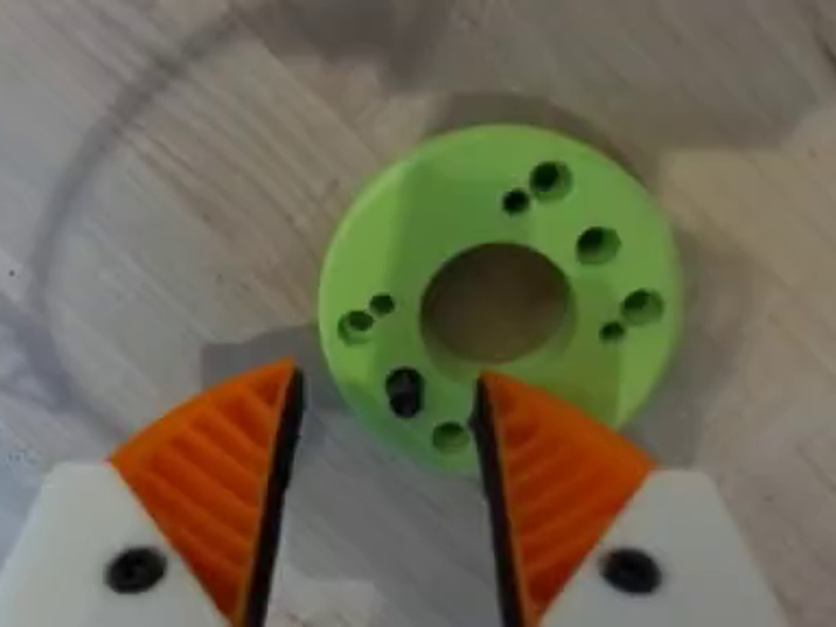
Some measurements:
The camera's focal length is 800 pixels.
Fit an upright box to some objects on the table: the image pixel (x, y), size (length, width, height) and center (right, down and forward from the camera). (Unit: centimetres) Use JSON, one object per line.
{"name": "green plastic part", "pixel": [547, 192], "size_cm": [8.6, 7.9, 2.1], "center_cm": [1.8, -0.5, 20.5]}

